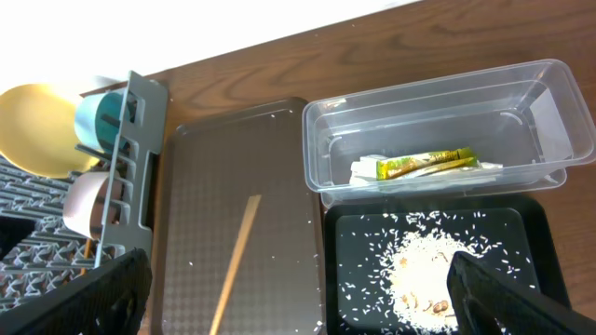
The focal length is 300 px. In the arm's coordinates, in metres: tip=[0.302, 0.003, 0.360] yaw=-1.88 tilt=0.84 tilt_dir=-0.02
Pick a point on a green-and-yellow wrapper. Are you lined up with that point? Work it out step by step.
Green-and-yellow wrapper: at (396, 167)
Where the gripper would land if lowered straight down: (376, 281)
Error right in the picture ≈ 0.043 m
Error up in the picture ≈ 0.151 m
Picture right, in the arm's axes = (cos(yaw), sin(yaw)) = (cos(-1.88), sin(-1.88)) = (-0.304, -0.953)
Picture up, in the arm's axes = (-sin(yaw), cos(yaw)) = (0.953, -0.304)
Move = error right · picture right + error up · picture up = 0.043 · (-0.304, -0.953) + 0.151 · (0.953, -0.304) = (0.131, -0.087) m
Target = tip + move = (0.302, 0.003) + (0.131, -0.087) = (0.433, -0.084) m
Length of the move = √(0.131² + (-0.087)²) = 0.157 m
Lined up (within 0.02 m)? 0.157 ≥ 0.02, so no
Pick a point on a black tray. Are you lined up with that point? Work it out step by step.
Black tray: at (516, 210)
Where the gripper would land if lowered straight down: (376, 281)
Error right in the picture ≈ 0.187 m
Error up in the picture ≈ 0.086 m
Picture right, in the arm's axes = (cos(yaw), sin(yaw)) = (cos(-1.88), sin(-1.88)) = (-0.304, -0.953)
Picture up, in the arm's axes = (-sin(yaw), cos(yaw)) = (0.953, -0.304)
Move = error right · picture right + error up · picture up = 0.187 · (-0.304, -0.953) + 0.086 · (0.953, -0.304) = (0.025, -0.204) m
Target = tip + move = (0.302, 0.003) + (0.025, -0.204) = (0.327, -0.201) m
Length of the move = √(0.025² + (-0.204)²) = 0.206 m
Lined up (within 0.02 m)? 0.206 ≥ 0.02, so no
